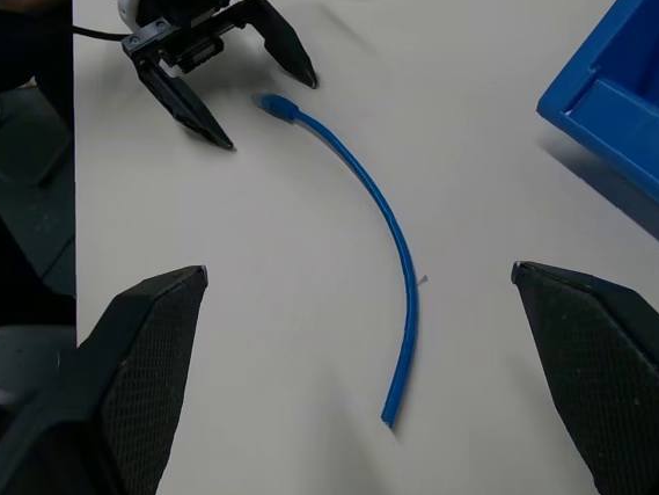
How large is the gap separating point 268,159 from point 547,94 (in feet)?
0.499

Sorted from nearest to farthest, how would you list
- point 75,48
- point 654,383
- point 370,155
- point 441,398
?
point 654,383
point 441,398
point 370,155
point 75,48

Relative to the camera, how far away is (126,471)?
6.2 cm

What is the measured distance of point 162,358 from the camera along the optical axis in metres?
0.074

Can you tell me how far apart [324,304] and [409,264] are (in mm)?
43

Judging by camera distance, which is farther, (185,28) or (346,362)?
(185,28)

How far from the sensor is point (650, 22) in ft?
0.649

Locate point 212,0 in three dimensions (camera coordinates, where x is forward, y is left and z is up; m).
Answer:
(0.271, 0.071, 0.149)

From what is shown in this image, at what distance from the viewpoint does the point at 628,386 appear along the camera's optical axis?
6.7 centimetres

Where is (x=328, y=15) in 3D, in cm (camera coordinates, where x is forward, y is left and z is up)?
(35.0, 0.1, 17.9)

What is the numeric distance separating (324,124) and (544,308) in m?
0.220

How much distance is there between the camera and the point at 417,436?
0.595ft

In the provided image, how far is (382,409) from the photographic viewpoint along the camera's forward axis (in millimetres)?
187

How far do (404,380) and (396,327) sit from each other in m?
0.025

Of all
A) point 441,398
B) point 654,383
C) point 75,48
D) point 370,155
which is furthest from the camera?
point 75,48

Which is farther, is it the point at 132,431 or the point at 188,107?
the point at 188,107

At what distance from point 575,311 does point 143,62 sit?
27.6 cm

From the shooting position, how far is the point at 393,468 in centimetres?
17.6

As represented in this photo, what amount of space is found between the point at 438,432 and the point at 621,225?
13.2 centimetres

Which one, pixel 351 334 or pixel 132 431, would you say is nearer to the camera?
pixel 132 431

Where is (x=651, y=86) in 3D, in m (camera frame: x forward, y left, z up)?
(0.221, -0.154, 0.077)

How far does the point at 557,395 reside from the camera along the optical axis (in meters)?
0.087

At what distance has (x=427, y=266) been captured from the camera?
0.725 ft
